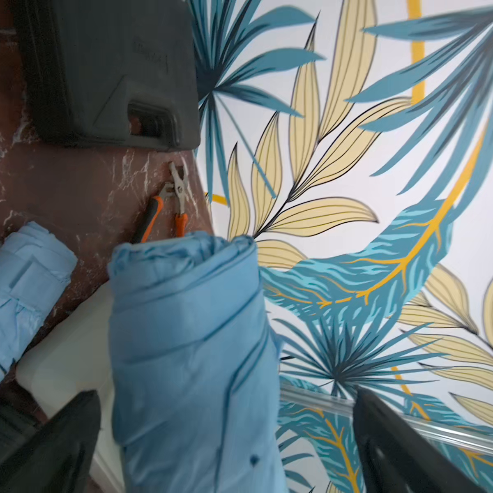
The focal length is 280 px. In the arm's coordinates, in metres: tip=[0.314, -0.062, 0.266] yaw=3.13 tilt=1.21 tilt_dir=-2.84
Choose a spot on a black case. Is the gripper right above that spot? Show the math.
Black case: pixel (107, 54)
Where the gripper would land: (223, 401)
Error right in the image ≈ 0.156 m, after correcting for the viewing angle (in raw pixels, the point is left of the landing spot)
Error up in the image ≈ 0.192 m
Image right, in the arm's axes = (cos(yaw), sin(yaw)) = (cos(3.13), sin(3.13)) = (-1.000, 0.012)
Image up, in the arm's axes = (-sin(yaw), cos(yaw)) = (-0.012, -1.000)
Move = error right × image right + error up × image up = 0.156 × (-1.000, 0.012) + 0.192 × (-0.012, -1.000) = (-0.158, -0.190) m
Goal = tip + move = (0.314, -0.062) + (-0.158, -0.190) = (0.156, -0.252) m
Distance to move = √((-0.158)² + (-0.190)²) = 0.247 m
Lined up (within 0.02 m)? 0.247 ≥ 0.02, so no
